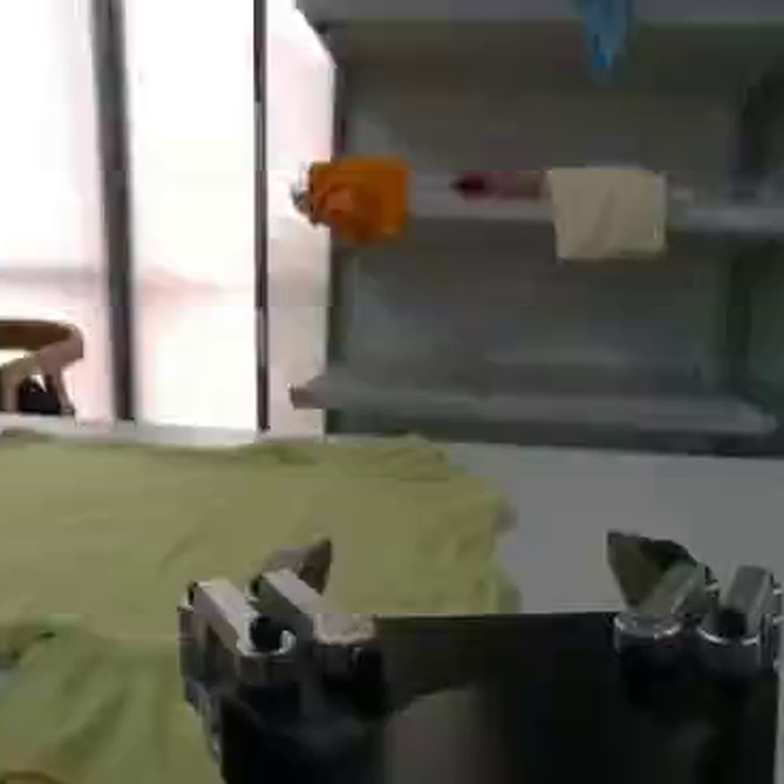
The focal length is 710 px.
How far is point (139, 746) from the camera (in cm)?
28.9
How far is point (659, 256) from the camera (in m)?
1.576
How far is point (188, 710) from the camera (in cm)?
31.2
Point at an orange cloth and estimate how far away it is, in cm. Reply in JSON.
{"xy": [356, 186], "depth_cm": 123.6}
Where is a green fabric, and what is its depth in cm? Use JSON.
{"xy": [20, 557], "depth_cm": 45.8}
